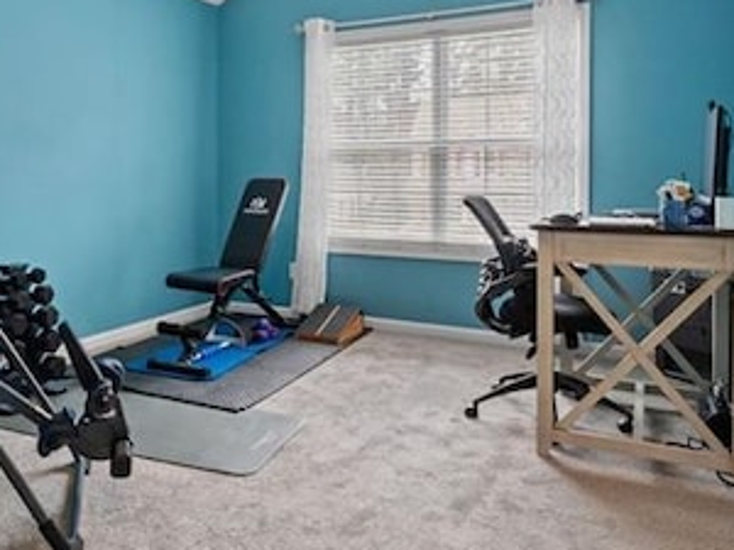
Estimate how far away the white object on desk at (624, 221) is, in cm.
245.2
